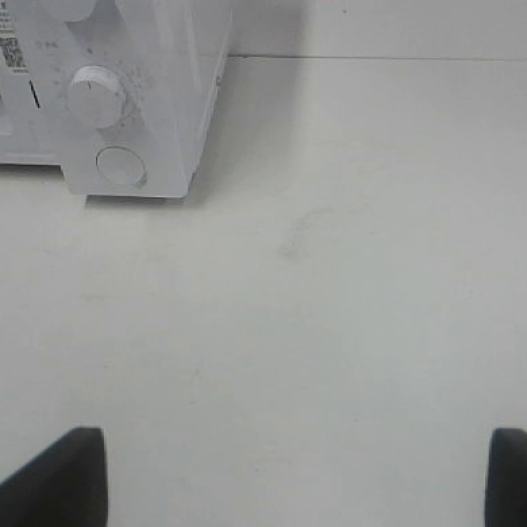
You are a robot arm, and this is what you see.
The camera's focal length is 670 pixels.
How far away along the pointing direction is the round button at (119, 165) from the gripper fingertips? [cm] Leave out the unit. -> 41.2
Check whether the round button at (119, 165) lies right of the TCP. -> no
